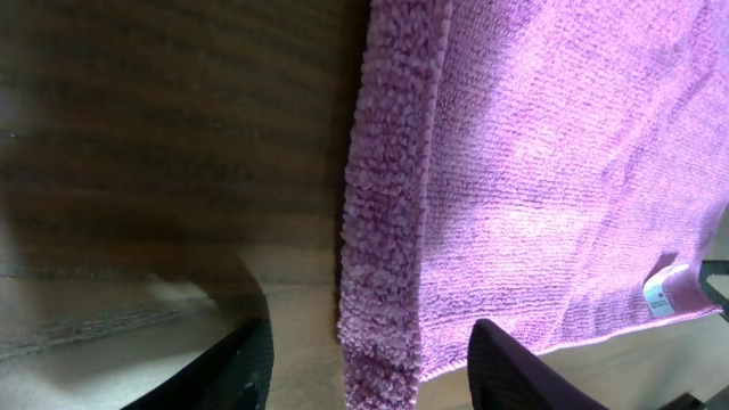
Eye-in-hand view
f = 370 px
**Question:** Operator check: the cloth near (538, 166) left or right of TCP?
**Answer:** right

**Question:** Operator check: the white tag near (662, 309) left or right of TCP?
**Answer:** right

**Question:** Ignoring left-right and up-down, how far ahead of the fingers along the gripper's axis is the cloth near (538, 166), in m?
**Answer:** about 0.048 metres

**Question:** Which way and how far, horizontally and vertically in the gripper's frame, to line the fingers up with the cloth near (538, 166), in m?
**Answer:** right: 0.059 metres / up: 0.029 metres

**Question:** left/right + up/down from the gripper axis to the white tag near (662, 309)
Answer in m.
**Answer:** right: 0.180 metres / down: 0.082 metres

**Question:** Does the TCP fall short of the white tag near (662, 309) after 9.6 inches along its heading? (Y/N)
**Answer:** N

